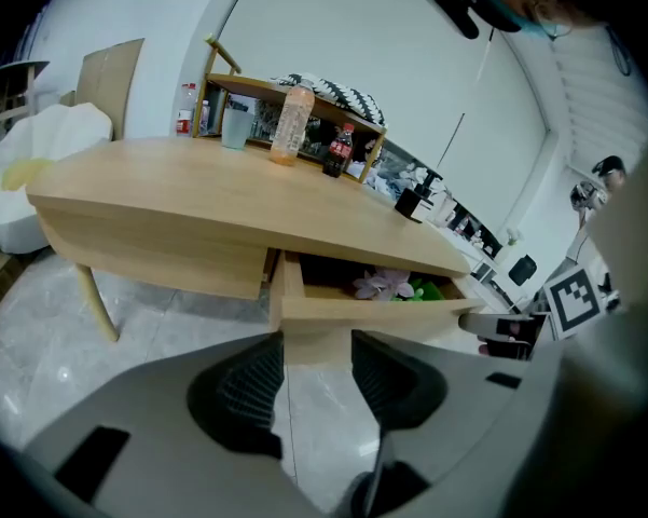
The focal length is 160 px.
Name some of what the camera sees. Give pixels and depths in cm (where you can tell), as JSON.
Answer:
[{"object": "white cushion", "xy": [35, 152]}, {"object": "pink flower", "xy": [380, 285], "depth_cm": 20.5}]

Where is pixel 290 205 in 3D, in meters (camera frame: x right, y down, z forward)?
(-0.036, -0.058, 0.170)

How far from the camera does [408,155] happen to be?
1.020m

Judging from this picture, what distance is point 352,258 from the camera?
0.510 ft

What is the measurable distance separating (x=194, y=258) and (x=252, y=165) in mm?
205

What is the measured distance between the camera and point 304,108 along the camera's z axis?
0.276 metres

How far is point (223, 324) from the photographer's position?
0.440 metres

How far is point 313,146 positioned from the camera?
82.3 cm

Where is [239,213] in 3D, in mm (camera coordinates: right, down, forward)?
(-68, -37, 121)

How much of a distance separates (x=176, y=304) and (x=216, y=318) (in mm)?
146

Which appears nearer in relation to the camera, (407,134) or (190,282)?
(190,282)

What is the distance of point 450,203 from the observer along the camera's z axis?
105.6 centimetres

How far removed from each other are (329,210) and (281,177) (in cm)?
12.2

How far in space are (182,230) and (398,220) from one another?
35.4 cm

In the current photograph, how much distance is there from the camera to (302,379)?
41.4cm

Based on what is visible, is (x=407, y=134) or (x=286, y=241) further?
(x=407, y=134)

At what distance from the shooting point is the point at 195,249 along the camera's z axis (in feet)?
0.476

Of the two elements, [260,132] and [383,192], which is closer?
[260,132]
